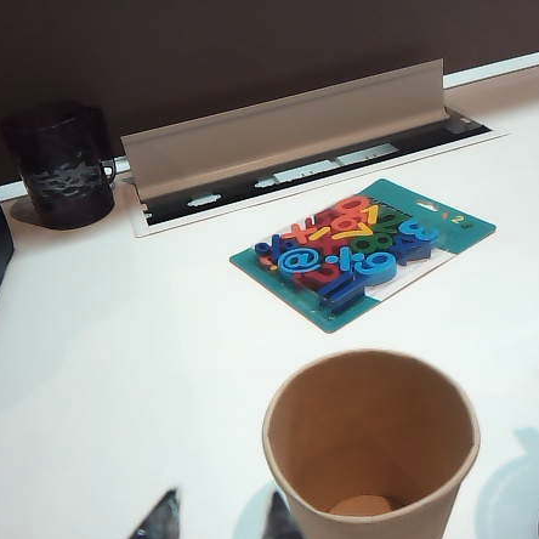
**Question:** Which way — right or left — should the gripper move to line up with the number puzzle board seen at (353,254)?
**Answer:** right

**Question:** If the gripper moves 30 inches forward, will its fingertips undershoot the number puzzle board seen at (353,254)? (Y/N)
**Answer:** N

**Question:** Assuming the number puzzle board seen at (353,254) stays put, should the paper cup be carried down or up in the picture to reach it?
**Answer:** up

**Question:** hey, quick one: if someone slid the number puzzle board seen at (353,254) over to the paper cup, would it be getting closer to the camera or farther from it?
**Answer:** closer

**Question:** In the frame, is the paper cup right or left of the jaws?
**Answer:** right

